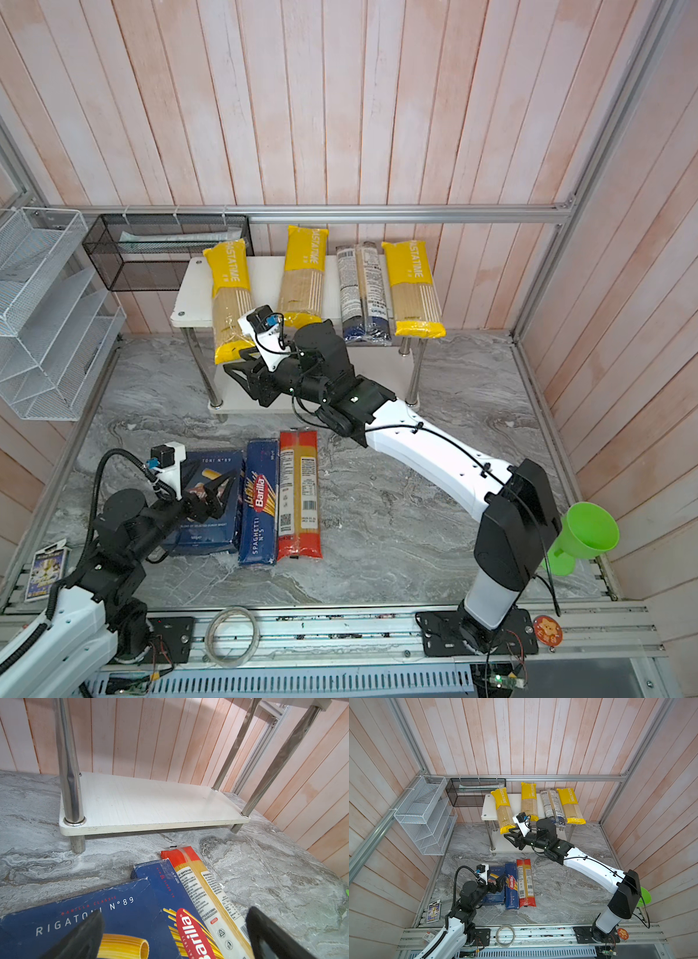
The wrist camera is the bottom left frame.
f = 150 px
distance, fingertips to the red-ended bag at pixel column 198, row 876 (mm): 193
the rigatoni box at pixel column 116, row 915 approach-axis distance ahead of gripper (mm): 44
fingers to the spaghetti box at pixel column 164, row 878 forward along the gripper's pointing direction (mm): 122
